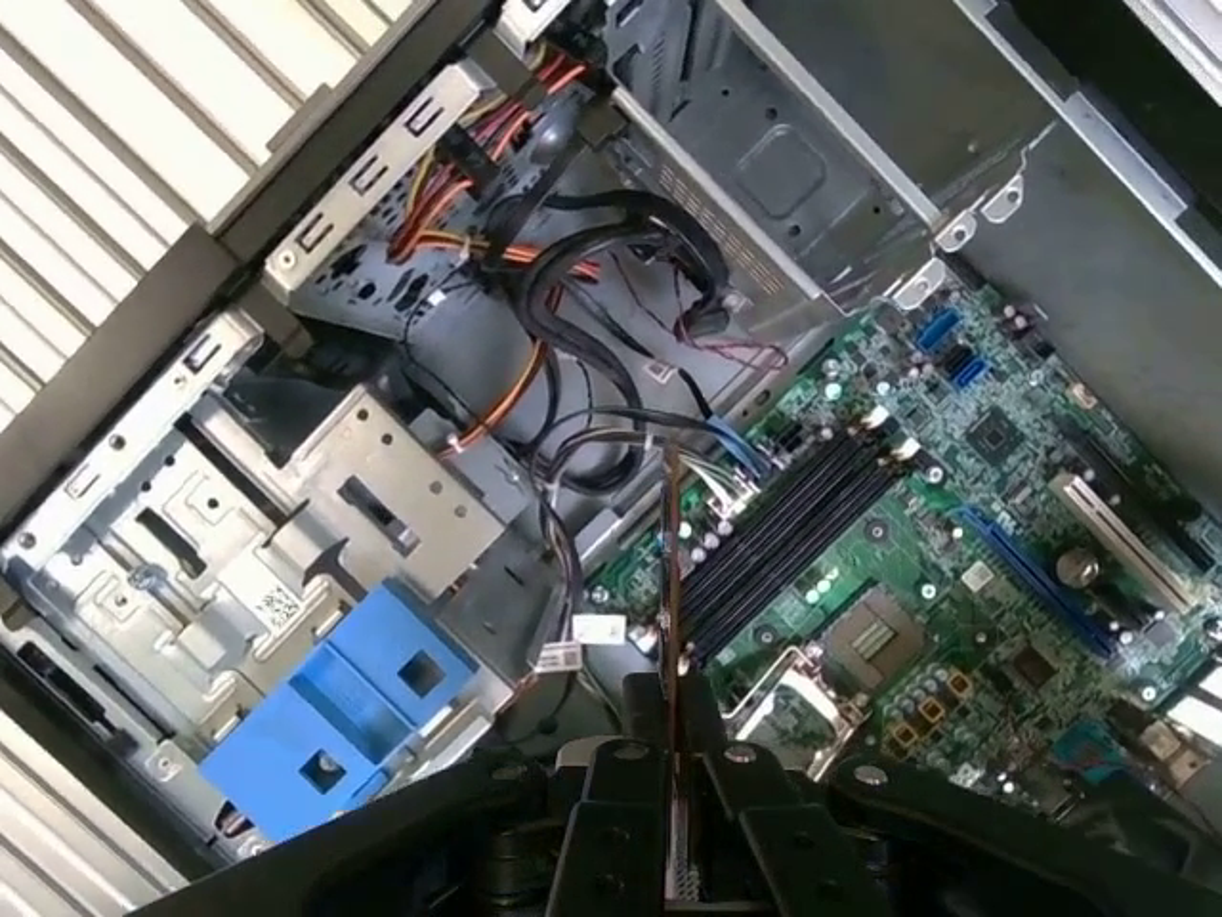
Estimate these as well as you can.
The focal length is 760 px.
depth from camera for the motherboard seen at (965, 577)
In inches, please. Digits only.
14.5
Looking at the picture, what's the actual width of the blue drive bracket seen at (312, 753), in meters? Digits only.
0.040
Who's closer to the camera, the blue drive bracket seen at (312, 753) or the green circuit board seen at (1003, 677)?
blue drive bracket
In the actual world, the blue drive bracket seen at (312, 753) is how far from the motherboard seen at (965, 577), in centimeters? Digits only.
30.1
